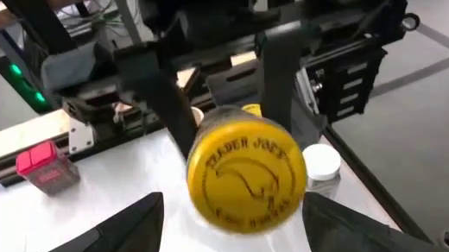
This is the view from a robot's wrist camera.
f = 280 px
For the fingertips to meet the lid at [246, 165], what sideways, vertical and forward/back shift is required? Should be 0.4cm to the right, 1.6cm up and 0.4cm forward.
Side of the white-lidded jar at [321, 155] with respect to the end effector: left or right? My answer: right.
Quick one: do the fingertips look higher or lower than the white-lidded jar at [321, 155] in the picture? In the picture, the fingertips appear lower than the white-lidded jar at [321, 155].
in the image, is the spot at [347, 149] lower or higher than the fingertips In the image, the spot at [347, 149] appears higher than the fingertips.
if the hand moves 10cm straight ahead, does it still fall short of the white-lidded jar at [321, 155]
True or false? true
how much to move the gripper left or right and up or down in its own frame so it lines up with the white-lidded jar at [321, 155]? The alignment correction needed for the white-lidded jar at [321, 155] in the tool frame is 11.9cm to the right and 5.4cm down.
